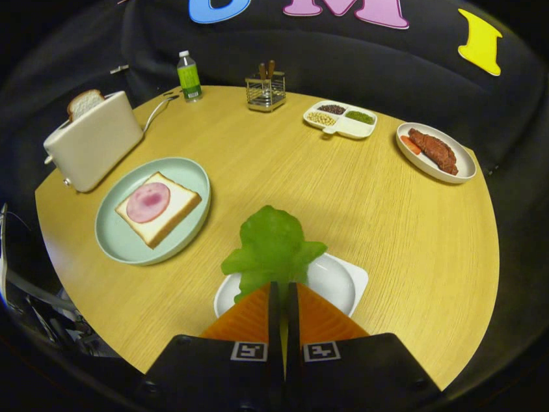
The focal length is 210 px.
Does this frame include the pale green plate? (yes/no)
Yes.
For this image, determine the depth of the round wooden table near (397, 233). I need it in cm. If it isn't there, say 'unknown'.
25.3
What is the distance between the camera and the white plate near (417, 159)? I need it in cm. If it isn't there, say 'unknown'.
31.7
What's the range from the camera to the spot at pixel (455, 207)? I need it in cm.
27.0
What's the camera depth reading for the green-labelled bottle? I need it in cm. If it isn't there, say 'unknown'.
49.2
